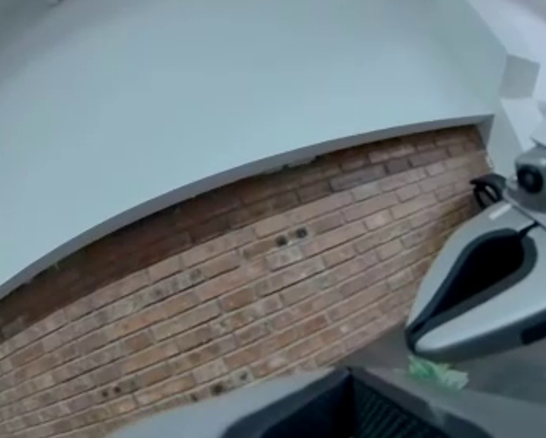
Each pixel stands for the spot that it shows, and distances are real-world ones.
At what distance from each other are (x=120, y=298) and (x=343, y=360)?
76.0 cm

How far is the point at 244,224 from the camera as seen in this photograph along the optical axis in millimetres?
784

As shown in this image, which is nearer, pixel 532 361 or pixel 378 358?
pixel 532 361

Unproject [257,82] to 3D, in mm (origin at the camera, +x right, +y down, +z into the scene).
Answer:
(-64, -428, 729)

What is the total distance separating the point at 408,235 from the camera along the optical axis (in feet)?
2.584

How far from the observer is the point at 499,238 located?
0.101 metres

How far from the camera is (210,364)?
0.692m

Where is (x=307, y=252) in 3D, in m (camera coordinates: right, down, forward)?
(0.111, 0.110, 0.770)

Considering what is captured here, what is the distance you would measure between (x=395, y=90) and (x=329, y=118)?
12.28 inches

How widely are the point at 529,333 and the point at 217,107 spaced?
80.4 cm

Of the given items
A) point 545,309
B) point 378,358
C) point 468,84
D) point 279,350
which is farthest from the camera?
point 468,84

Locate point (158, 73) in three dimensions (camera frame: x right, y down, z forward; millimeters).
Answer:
(-389, -470, 730)

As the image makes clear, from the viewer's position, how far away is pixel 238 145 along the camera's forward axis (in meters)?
0.686

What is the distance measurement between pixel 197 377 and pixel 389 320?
2.250 ft

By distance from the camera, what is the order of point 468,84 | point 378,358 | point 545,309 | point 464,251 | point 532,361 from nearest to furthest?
point 545,309
point 464,251
point 532,361
point 378,358
point 468,84

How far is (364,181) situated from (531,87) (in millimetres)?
1150

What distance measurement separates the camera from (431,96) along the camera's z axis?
76.6 centimetres

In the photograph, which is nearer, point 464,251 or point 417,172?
point 464,251

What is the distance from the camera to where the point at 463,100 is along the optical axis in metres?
0.784

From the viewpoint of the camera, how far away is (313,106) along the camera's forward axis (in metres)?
0.719

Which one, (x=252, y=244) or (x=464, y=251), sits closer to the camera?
(x=464, y=251)

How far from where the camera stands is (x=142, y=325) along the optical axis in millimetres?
716

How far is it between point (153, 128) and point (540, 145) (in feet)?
2.695
